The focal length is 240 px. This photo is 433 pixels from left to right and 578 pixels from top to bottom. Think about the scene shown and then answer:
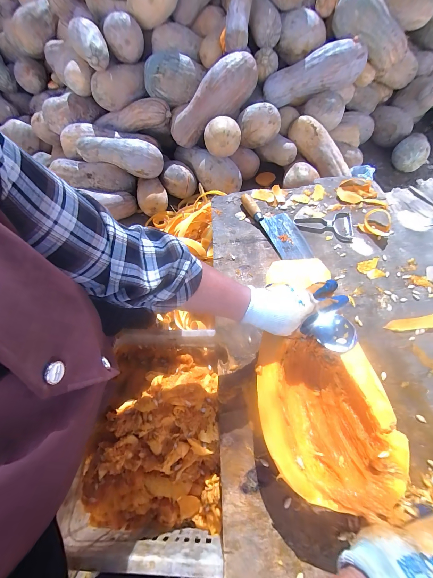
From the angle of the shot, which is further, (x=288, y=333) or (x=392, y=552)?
(x=288, y=333)

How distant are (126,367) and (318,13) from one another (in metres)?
1.61

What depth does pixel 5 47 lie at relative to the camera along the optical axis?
1.27 meters

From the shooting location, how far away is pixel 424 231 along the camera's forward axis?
1.942ft

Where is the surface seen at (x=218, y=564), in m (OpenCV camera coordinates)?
(0.003, 0.383, 0.343)

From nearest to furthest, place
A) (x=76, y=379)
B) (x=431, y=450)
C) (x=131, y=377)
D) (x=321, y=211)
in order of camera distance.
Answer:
(x=76, y=379), (x=431, y=450), (x=131, y=377), (x=321, y=211)

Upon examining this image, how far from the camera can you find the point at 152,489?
17.33 inches

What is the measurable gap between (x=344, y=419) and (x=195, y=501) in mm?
308

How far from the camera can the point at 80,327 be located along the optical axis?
0.23 meters

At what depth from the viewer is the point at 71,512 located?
1.369 ft

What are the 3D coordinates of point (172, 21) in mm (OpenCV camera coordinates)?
(-188, -1151, 1004)

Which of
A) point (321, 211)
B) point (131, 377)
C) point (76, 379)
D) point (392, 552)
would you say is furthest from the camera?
point (321, 211)

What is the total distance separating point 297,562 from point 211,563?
11.8cm

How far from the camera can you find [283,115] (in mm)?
1154

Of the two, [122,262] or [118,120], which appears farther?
[118,120]

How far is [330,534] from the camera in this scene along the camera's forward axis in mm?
337

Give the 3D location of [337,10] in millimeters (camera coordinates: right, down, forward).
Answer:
(532, -1220, 1014)

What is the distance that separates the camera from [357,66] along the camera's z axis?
1026 millimetres

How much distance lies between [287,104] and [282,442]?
1.41 m

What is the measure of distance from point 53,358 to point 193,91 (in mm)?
1229

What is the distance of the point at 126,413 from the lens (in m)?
0.46

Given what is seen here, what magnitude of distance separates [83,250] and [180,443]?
38.2 centimetres

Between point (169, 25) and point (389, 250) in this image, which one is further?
point (169, 25)
